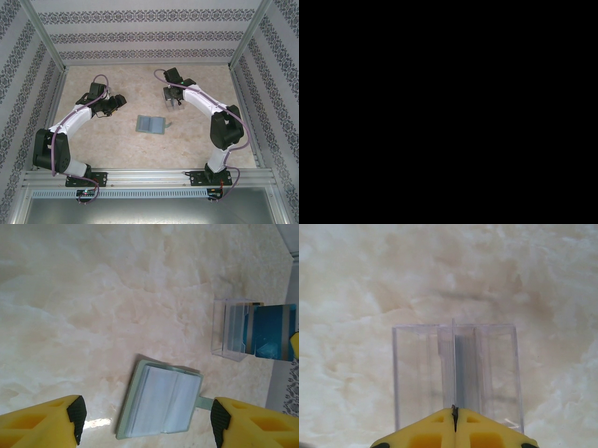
The range from the camera to the spot at pixel <411, 362> is 21 cm.
The camera depth at the spot at pixel <563, 261> is 24 cm.
The distance from the camera to the spot at pixel <552, 270> comes out to 24 cm.
The distance of the spot at pixel <451, 308> from the spot at pixel <552, 270> is about 13 cm.
